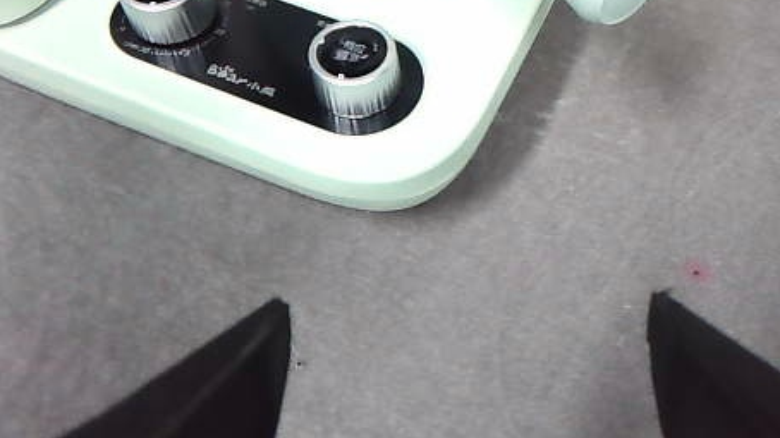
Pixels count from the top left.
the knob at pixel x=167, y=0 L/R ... left
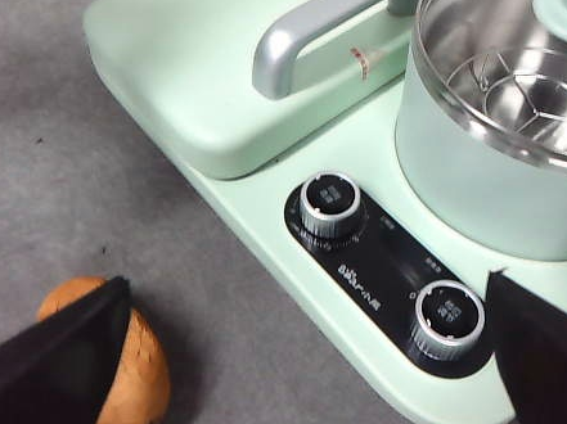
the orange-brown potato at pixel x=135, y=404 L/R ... left
